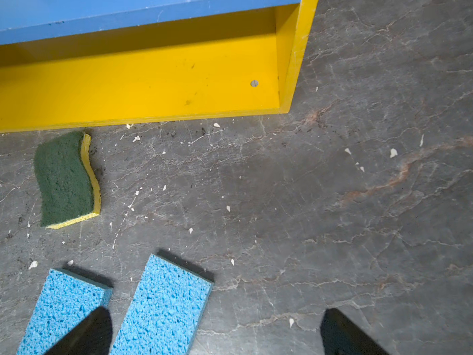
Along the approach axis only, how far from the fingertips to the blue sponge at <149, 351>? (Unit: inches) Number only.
3
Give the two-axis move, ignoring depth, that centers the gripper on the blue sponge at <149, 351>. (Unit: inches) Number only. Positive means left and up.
(3, -6)
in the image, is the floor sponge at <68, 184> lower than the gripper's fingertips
no
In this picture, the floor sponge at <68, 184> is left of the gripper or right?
left
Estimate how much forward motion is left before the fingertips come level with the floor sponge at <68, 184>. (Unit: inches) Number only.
8
